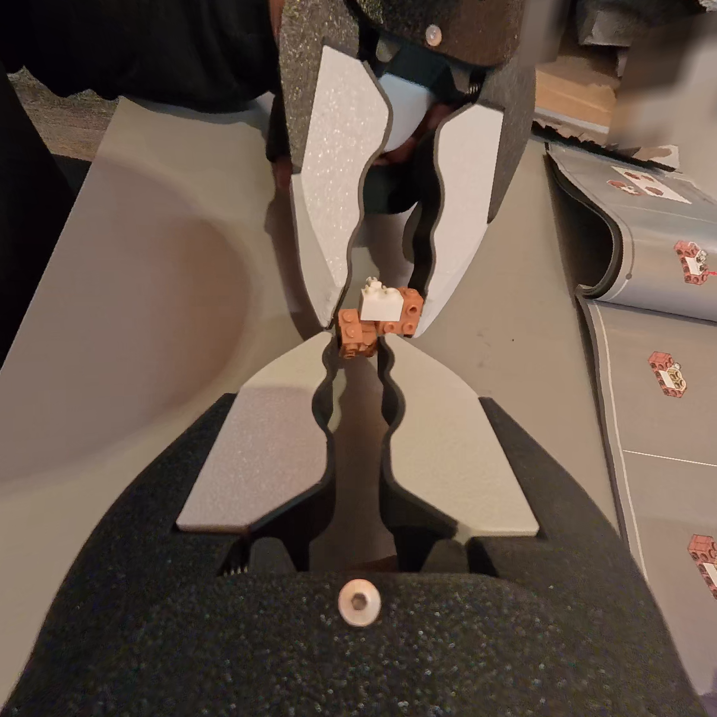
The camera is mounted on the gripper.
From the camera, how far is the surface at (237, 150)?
23.1 cm
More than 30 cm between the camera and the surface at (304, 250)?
No
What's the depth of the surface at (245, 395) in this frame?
9.3 cm
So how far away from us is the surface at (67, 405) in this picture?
14.8 cm
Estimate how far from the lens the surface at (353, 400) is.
16.9 cm
